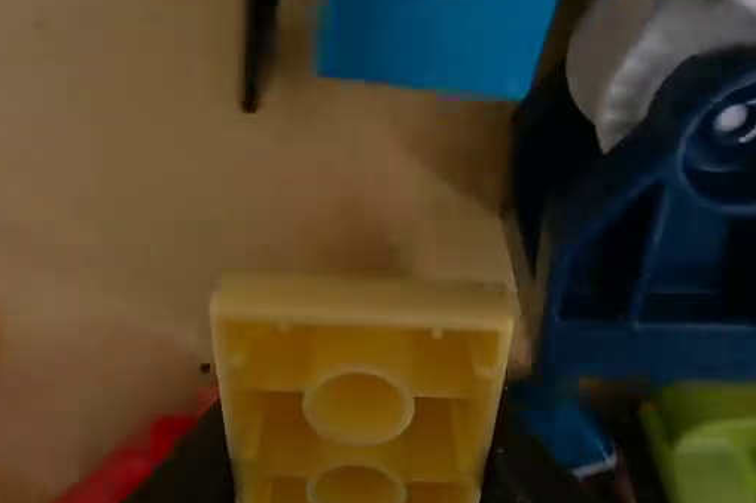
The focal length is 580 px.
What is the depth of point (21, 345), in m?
0.12
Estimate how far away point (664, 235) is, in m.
0.06
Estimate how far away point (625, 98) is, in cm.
6.1
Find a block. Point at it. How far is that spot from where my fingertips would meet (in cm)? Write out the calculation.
Where the fingertips would meet: pixel (356, 413), depth ≈ 9.5 cm
Block: pixel (362, 383), depth ≈ 7.0 cm
Forward = object depth - fingertip depth = 7.0 - 9.5 = -2.5 cm
Right of the fingertips ≈ 0.1 cm
Down from the fingertips ≈ -1.3 cm
Straight-line distance = sqrt(forward^2 + right^2 + down^2) = sqrt((-2.5)^2 + 0.1^2 + (-1.3)^2) = 2.8 cm
